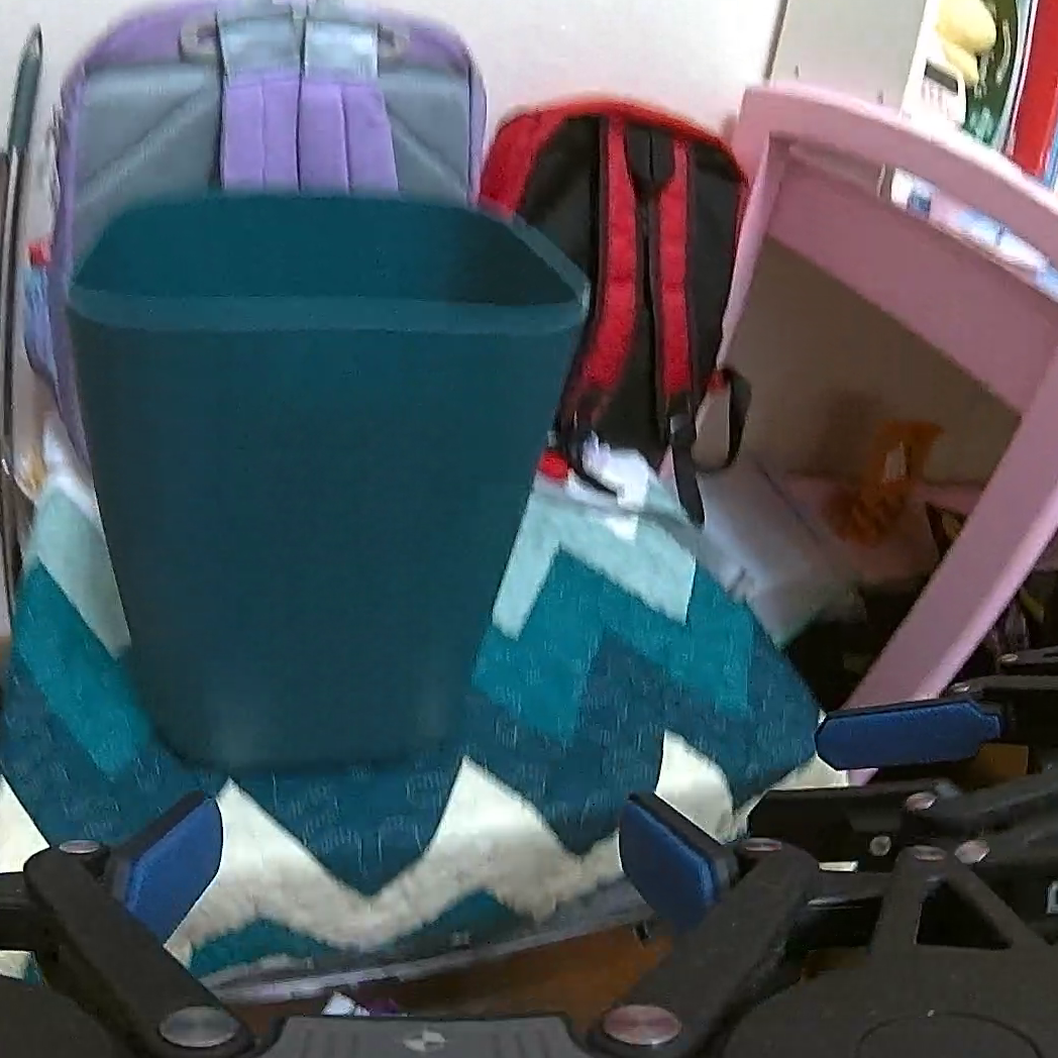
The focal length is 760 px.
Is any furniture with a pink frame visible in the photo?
Yes, there is.
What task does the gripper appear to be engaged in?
The gripper appears to be approaching or positioning itself near an open bin, possibly to handle it or place something inside.
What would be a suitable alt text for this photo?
A gripper with blue pads faces a dark teal bin on a zigzag-patterned textile, with two backpacks and pink furniture behind it.
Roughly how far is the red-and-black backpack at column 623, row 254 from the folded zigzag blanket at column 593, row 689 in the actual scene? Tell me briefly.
roughly 40.2 cm
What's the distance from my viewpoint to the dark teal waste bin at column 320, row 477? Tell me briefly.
Approximately 29.5 cm.
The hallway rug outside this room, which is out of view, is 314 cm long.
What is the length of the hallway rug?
314 cm
